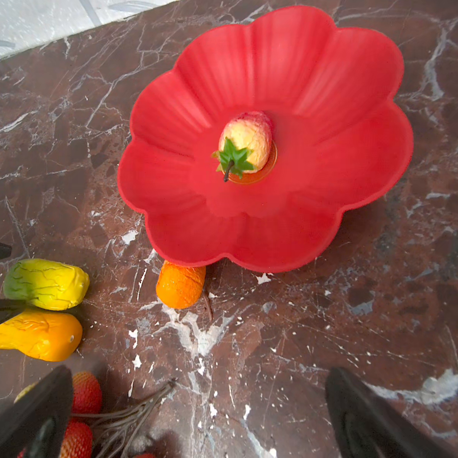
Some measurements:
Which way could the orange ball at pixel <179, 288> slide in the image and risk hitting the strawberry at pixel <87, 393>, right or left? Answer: Left.
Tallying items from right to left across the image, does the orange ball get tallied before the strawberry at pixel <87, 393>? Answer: Yes.
